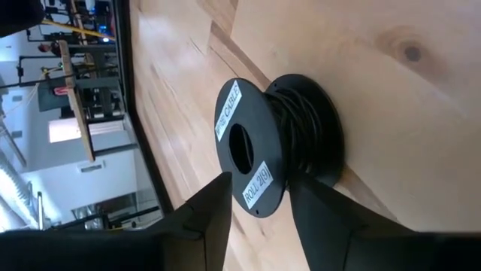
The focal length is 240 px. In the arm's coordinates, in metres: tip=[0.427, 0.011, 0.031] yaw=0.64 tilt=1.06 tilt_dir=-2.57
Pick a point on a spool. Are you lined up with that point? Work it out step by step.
Spool: at (278, 129)
Where the gripper would land if lowered straight down: (267, 179)
Gap right in the image ~ 0.005 m
Gap up in the image ~ 0.025 m
Image right, in the arm's axes = (cos(yaw), sin(yaw)) = (cos(0.64), sin(0.64)) = (0.802, 0.597)
Image up, in the arm's axes = (-sin(yaw), cos(yaw)) = (-0.597, 0.802)
Move = gap right * image right + gap up * image up = 0.005 * (0.802, 0.597) + 0.025 * (-0.597, 0.802) = (-0.011, 0.023) m
New position = tip + move = (0.427, 0.011) + (-0.011, 0.023) = (0.416, 0.034) m
Length of the move = sqrt((-0.011)**2 + 0.023**2) = 0.025 m
Lined up (within 0.02 m)? 0.025 >= 0.02, so no
